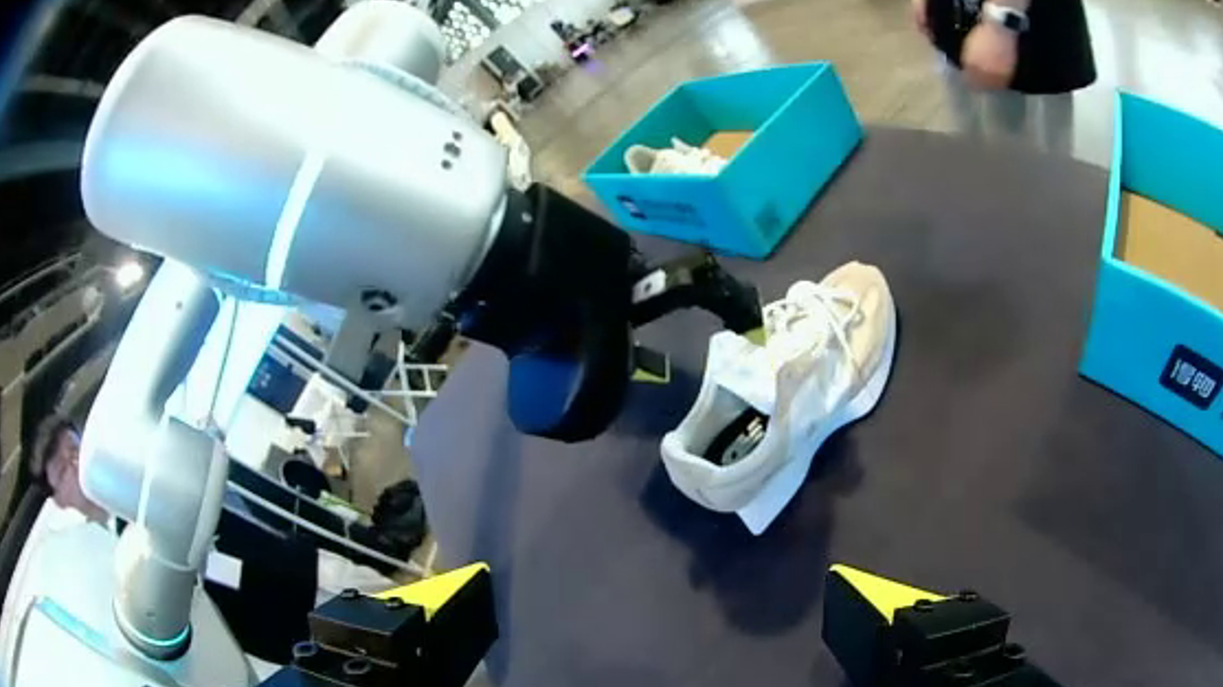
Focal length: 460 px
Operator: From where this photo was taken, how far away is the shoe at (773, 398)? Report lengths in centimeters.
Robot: 34.2 cm.
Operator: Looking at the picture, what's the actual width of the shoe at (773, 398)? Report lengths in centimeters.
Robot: 13.1 cm.
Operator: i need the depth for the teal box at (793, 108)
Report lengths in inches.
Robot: 19.4 in.
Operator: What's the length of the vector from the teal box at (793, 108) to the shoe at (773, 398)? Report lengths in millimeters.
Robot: 419 mm.
